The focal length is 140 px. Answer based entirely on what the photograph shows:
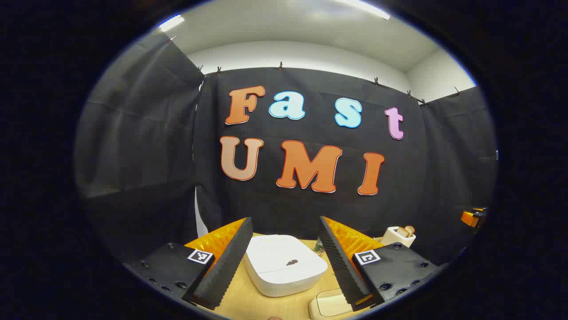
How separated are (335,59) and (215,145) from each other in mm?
1290

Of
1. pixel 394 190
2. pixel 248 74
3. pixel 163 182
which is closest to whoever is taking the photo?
pixel 163 182

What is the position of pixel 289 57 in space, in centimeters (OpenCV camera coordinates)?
(4.4, -99.6, 89.3)

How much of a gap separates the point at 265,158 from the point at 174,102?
2.561 ft

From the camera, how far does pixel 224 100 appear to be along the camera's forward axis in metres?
0.923

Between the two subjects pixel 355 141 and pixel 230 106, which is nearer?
pixel 355 141

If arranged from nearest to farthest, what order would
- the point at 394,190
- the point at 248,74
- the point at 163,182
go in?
the point at 163,182
the point at 394,190
the point at 248,74

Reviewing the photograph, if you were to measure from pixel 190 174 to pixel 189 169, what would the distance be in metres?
0.046

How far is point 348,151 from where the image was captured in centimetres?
81.9

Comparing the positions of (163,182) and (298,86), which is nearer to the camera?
(163,182)

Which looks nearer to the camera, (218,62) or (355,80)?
(355,80)

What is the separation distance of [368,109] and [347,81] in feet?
0.961

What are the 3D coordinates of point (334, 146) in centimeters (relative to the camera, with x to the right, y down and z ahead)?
(31.0, -10.1, 82.8)

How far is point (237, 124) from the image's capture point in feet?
2.979

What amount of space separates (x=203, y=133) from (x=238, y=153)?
0.360 meters

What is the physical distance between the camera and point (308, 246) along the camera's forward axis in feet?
2.325

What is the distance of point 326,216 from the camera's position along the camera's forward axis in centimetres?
82.6

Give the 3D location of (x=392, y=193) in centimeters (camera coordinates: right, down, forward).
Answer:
(77.4, 26.0, 76.9)

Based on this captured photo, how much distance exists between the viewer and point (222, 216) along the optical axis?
990 millimetres

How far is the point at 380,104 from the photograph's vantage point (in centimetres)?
79.9

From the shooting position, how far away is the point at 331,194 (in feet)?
2.714

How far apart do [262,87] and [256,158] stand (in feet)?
1.924

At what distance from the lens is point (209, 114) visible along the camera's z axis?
0.943 m
